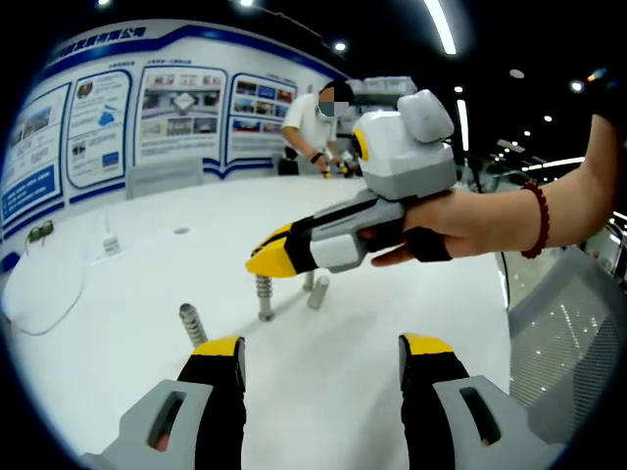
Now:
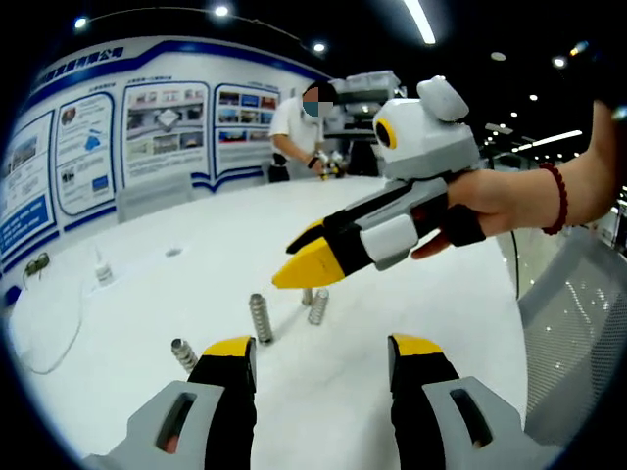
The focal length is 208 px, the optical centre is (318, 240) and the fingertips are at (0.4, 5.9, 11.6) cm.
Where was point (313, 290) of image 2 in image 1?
[315, 277]
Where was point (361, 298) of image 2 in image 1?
[360, 289]
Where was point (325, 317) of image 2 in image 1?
[324, 303]
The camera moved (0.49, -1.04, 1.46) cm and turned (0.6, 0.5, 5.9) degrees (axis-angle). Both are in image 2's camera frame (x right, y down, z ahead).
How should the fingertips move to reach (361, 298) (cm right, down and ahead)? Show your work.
Same point in image 1: (360, 289)
Lens distortion: small
Corrected for the turn = (360, 289) rotated by (-0.6, -0.5, -5.9) degrees = (363, 287)
Disparity in y = 287 − 298 = -11 px
Pixels from centre = 287 − 240 = 47 px
Depth = (focal length × move down − pixels from centre × move ahead) / disparity = (208 × (-1.04) − 47 × 1.46) / (-11) = (-216.32 − 68.62) / (-11) = -284.94 / (-11) = 25.9 cm
Right of the camera ≈ 5.6 cm
Down from the camera ≈ 7.5 cm
From the fingertips = (right, down, depth) − fingertips = (5.6, 7.5, 25.9) − (0.4, 5.9, 11.6) = (5.2, 1.6, 14.3) cm
Would closing now pinch that exact spot? no
